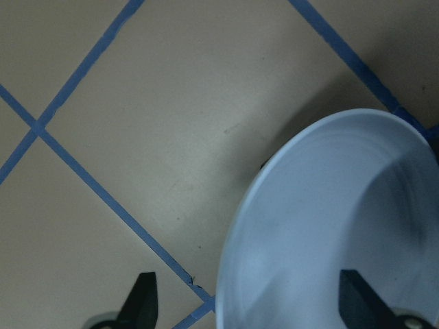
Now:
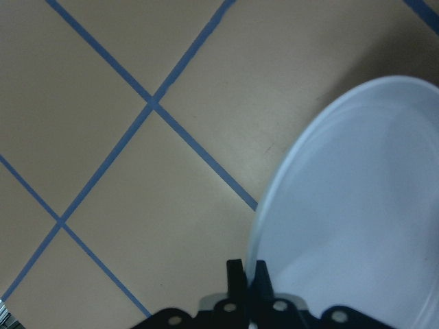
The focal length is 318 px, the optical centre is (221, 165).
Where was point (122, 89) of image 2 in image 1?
[0, 110]
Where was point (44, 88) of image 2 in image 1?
out of view
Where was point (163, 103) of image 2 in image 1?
[50, 129]
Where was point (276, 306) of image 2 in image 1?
on the gripper
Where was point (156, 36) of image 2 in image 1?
[40, 50]
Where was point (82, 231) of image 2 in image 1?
out of view
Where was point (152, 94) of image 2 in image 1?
[37, 118]
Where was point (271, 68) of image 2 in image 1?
[174, 95]
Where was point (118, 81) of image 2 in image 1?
out of view
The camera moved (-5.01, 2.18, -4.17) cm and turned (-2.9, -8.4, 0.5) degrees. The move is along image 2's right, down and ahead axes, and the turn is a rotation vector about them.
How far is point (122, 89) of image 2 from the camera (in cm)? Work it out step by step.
Match in image 1: (0, 110)
Lens distortion: small
With the camera's turn undone = (0, 110) rotated by (2.9, 8.4, -0.5) degrees = (61, 100)
Shift in x = 61 − 122 = -61 px
Pixels from centre = 61 − 221 = -160 px
Depth = (focal length × move right − pixels from centre × move ahead) / shift = (318 × (-5.01) − (-160) × (-4.17)) / (-61) = (-1593.18 − 667.2) / (-61) = -2260.38 / (-61) = 37.1 cm
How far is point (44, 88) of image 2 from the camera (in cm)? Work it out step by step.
Match in image 1: out of view, so can't triangulate
Depth by eye ≈ 40.0 cm
